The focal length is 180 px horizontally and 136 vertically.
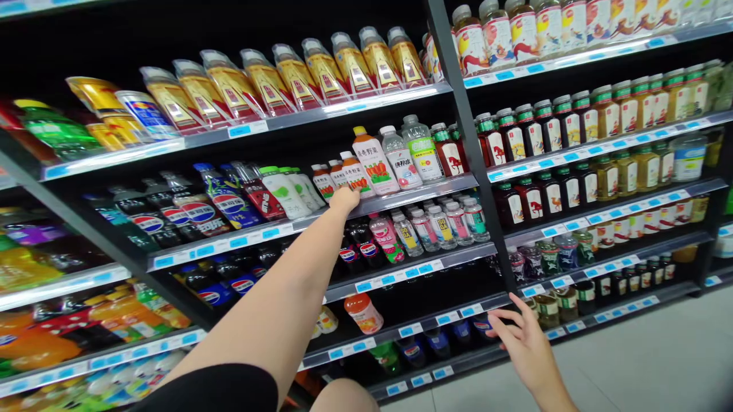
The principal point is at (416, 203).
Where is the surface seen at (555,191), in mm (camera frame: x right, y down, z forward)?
(473, -54, 622)

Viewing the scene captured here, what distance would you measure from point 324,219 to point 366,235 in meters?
0.260

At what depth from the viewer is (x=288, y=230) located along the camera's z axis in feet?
1.525

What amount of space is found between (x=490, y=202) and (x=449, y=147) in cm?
23.6

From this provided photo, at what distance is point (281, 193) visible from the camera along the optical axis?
1.550 feet

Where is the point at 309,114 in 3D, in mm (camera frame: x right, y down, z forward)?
(-233, -255, 393)

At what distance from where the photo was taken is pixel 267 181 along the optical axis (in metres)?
0.456

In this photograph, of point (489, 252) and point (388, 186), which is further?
point (489, 252)

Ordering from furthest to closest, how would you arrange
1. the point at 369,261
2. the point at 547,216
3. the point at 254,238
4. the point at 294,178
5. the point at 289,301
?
the point at 547,216 → the point at 369,261 → the point at 294,178 → the point at 254,238 → the point at 289,301

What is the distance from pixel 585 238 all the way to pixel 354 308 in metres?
0.901

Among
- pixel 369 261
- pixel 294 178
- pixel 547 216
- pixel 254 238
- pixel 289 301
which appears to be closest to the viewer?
pixel 289 301

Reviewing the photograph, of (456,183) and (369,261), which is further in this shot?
(369,261)

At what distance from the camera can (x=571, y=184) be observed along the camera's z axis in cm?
63.5

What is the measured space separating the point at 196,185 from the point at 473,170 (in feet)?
2.357

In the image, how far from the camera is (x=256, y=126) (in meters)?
0.379

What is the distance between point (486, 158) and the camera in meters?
0.552

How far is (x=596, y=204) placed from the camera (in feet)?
2.229

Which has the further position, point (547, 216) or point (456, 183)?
point (547, 216)

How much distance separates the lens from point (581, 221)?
2.022ft

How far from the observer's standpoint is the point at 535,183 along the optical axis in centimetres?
62.0

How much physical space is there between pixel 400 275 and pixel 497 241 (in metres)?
0.334

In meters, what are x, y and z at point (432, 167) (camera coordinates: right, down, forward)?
(0.042, -0.133, 0.506)

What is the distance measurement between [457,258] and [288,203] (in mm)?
530
